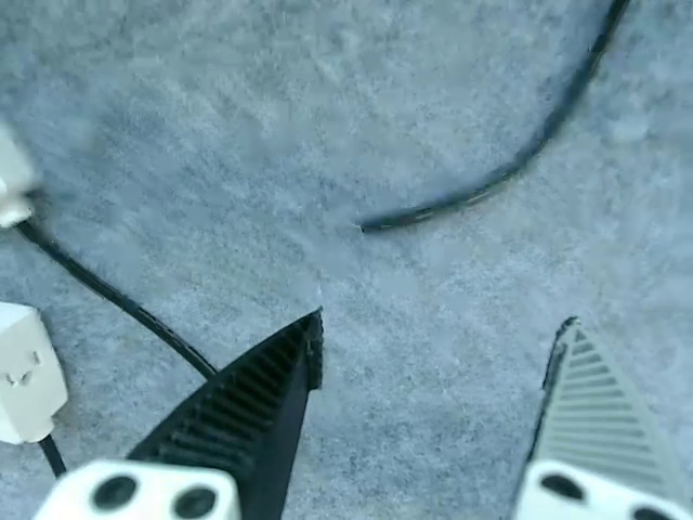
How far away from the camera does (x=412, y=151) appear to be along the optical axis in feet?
0.48

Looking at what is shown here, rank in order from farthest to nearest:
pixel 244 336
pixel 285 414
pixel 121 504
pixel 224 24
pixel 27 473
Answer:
pixel 27 473
pixel 244 336
pixel 224 24
pixel 285 414
pixel 121 504

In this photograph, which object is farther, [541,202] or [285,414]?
[541,202]

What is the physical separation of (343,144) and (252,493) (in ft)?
0.33

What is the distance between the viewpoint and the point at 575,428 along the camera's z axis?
0.304ft

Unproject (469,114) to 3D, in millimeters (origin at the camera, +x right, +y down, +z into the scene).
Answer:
(36, -43, 144)

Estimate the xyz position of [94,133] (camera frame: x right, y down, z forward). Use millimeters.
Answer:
(-79, -40, 155)

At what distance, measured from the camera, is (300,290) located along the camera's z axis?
0.17 meters

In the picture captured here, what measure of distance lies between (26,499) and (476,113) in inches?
10.20

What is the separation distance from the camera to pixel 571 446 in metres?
0.09

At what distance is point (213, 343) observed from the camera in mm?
183

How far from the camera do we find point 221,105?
0.484 ft

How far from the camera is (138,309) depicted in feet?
0.59

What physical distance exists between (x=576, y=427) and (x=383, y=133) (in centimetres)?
9.3

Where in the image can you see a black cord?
[509,168]

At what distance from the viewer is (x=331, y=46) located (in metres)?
0.14

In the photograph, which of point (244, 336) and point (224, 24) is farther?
point (244, 336)

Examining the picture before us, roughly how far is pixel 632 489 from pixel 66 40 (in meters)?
0.18
